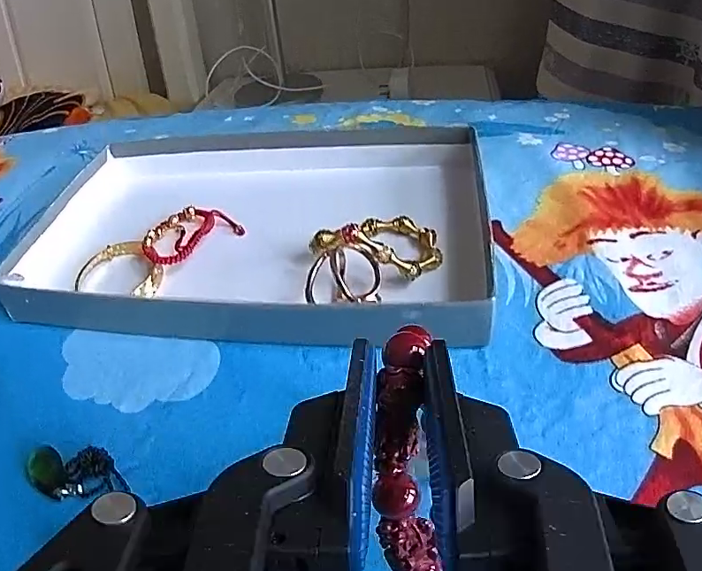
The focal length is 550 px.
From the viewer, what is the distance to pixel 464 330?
0.813ft

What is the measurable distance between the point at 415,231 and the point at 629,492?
18.6 centimetres

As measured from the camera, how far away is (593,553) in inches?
2.17

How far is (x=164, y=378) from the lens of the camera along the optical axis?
0.262 meters

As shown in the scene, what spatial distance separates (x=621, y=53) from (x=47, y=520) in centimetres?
66.6

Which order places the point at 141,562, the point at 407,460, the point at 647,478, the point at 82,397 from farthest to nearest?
the point at 82,397 > the point at 647,478 > the point at 407,460 > the point at 141,562

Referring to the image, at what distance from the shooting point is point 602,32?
528mm

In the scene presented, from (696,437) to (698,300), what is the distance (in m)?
0.091

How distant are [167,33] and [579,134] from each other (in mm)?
759

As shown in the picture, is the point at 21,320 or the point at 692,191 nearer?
the point at 21,320

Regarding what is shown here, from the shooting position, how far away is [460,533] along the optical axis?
66 mm

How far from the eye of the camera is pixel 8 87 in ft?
3.228

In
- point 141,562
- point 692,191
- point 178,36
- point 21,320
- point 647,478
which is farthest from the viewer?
point 178,36

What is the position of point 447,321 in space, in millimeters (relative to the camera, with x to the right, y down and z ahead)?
(43, 17, 244)

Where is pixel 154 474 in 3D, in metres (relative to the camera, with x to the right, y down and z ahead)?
(-0.088, 0.085, 0.222)

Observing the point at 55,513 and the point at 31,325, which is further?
the point at 31,325

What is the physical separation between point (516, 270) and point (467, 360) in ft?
0.233

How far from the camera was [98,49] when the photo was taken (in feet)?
2.994

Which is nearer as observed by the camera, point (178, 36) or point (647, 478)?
point (647, 478)

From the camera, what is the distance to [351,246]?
0.984ft

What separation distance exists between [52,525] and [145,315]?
0.119 meters

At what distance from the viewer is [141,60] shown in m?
0.930

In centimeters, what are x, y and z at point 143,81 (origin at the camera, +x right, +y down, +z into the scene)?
(-41.1, -38.4, 95.6)
